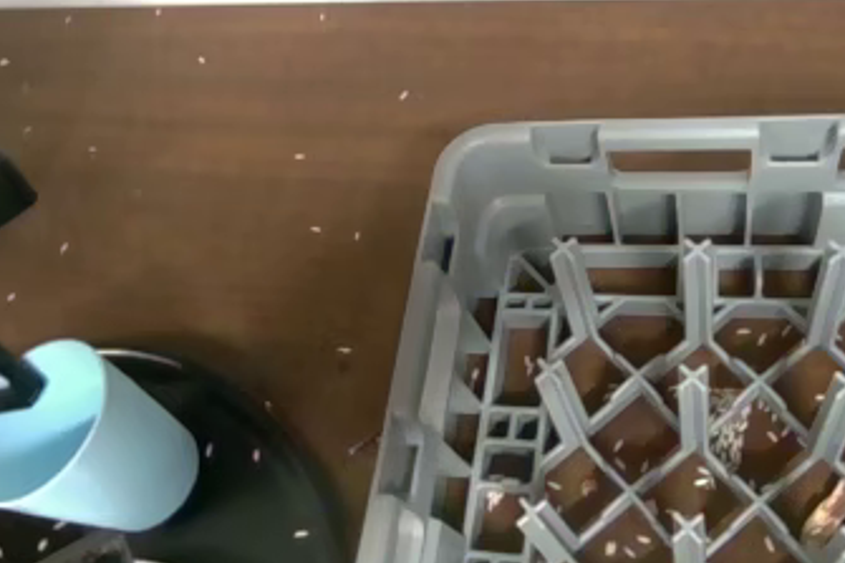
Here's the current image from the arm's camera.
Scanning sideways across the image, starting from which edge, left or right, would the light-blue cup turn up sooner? left
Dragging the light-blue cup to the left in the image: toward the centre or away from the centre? away from the centre
